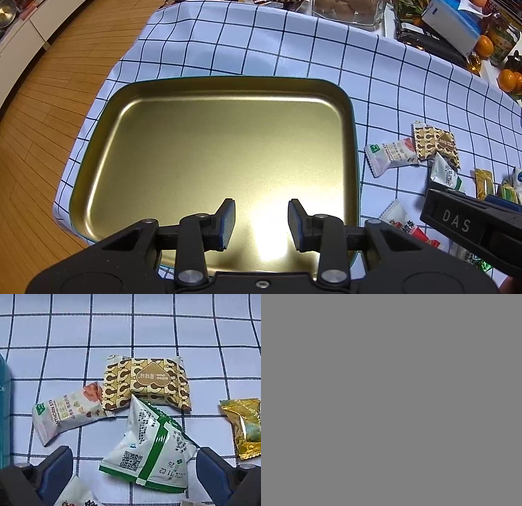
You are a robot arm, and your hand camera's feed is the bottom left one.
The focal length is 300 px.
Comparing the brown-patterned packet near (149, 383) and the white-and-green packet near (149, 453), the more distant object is the brown-patterned packet.
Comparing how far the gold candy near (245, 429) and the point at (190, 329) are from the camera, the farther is the point at (190, 329).
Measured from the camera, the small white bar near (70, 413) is 22.0 cm away.
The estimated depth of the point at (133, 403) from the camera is 21.2 cm.
